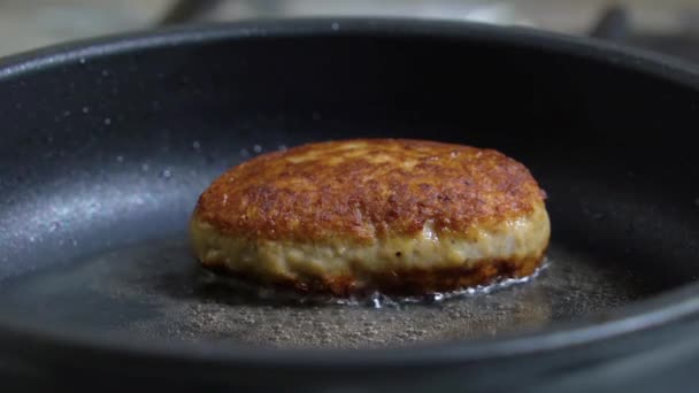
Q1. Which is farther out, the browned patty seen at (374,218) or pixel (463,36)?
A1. pixel (463,36)

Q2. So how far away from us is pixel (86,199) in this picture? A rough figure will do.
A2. about 50 cm

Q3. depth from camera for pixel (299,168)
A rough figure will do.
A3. about 46 cm

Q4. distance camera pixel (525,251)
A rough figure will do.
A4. about 44 cm

